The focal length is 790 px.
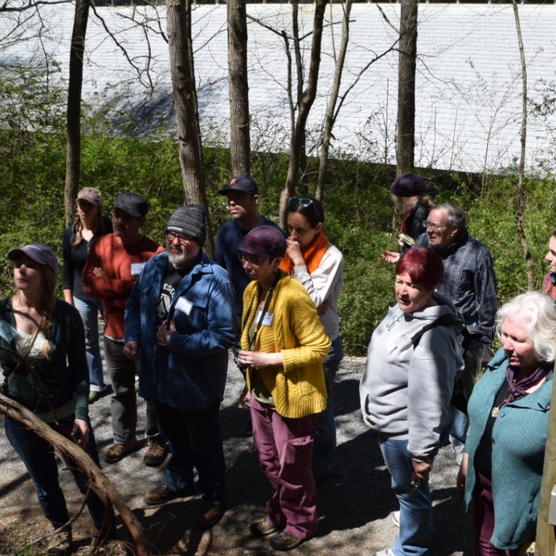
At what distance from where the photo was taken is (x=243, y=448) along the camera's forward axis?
5768 mm

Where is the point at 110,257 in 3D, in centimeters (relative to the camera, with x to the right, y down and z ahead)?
(-116, -14, 546)

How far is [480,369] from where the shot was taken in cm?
545

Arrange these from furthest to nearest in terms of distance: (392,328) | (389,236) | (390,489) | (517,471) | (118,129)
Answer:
(118,129) → (389,236) → (390,489) → (392,328) → (517,471)

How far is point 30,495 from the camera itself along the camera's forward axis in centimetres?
522

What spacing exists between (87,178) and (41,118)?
2.16m

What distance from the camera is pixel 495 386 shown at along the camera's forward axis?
11.3 ft

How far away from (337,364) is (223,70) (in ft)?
52.0

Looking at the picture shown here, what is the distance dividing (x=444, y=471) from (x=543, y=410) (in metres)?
2.29

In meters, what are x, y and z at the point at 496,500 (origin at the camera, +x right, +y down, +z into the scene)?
(0.95, 0.96, 3.38)

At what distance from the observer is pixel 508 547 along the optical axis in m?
3.41

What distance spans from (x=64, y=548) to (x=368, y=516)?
1.80 m

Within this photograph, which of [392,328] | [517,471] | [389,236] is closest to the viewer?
[517,471]

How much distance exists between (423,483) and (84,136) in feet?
46.1

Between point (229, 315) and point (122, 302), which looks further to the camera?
point (122, 302)

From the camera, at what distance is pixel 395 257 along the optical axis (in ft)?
16.8

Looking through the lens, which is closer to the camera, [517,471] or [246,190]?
[517,471]

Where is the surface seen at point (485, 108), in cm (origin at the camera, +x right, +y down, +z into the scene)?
(440, -359, 1675)

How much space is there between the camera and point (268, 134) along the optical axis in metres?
16.3

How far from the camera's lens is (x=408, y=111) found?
46.7ft

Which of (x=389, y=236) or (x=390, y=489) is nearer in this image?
(x=390, y=489)

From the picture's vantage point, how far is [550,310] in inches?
125

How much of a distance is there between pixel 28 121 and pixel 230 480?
12.0m
